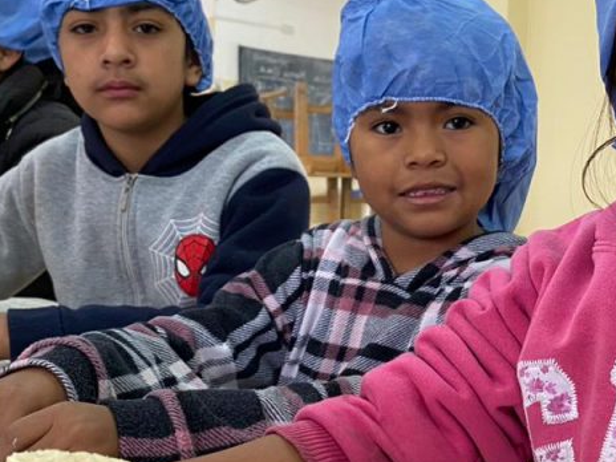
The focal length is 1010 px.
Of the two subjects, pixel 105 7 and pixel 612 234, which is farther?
pixel 105 7

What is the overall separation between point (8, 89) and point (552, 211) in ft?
7.64

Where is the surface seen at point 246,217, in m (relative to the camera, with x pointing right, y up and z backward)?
(-0.09, 0.02, -1.60)

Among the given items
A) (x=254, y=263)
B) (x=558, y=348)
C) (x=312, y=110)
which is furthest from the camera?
(x=312, y=110)

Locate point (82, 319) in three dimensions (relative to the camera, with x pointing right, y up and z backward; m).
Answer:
(-0.30, -0.12, -1.39)

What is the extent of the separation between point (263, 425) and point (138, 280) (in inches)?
33.9

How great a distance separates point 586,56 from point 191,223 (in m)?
2.50

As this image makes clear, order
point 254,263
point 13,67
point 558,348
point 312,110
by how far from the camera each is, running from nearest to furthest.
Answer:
point 558,348
point 254,263
point 13,67
point 312,110

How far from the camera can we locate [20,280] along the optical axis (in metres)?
1.93

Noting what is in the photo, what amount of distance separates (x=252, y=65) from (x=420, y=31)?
236 inches

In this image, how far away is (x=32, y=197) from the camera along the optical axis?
6.16 feet

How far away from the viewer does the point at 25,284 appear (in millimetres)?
1991

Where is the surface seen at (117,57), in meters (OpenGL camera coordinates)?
(-0.30, 0.27, -1.64)

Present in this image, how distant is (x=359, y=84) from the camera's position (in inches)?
48.1

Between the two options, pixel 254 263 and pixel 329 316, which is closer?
pixel 329 316

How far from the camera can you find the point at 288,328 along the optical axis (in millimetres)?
1260

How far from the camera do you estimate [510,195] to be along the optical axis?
4.27 ft

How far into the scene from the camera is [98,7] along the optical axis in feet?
5.37

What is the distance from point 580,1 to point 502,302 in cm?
312

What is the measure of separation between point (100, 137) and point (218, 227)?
11.7 inches

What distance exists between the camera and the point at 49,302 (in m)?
2.20

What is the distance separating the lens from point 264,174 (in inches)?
64.3

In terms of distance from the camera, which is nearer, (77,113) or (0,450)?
(0,450)
